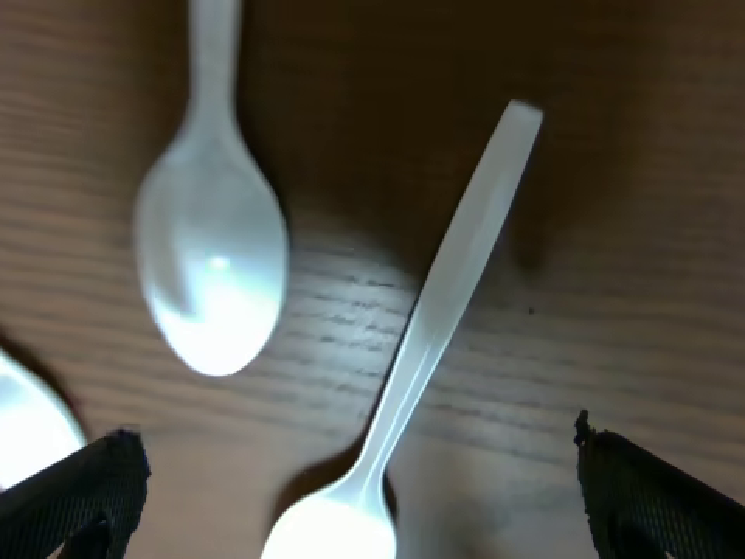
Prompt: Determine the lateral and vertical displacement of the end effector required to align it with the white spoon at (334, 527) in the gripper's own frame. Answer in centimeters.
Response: left 0.6cm and down 6.1cm

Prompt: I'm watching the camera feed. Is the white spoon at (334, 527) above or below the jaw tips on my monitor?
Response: below

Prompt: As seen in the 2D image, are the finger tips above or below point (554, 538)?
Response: above

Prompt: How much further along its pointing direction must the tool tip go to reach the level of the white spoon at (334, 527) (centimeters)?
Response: 3.2cm

